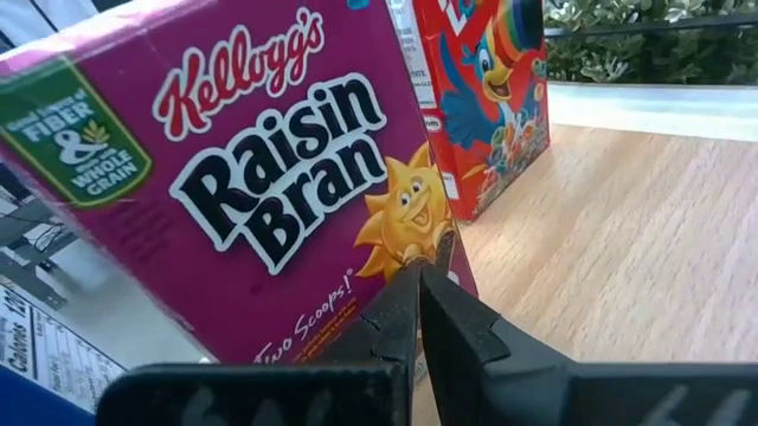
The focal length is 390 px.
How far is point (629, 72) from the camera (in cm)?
22.2
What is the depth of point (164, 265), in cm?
7.1
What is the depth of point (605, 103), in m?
0.212
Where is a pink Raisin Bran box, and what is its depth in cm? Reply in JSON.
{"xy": [211, 124], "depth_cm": 7.2}
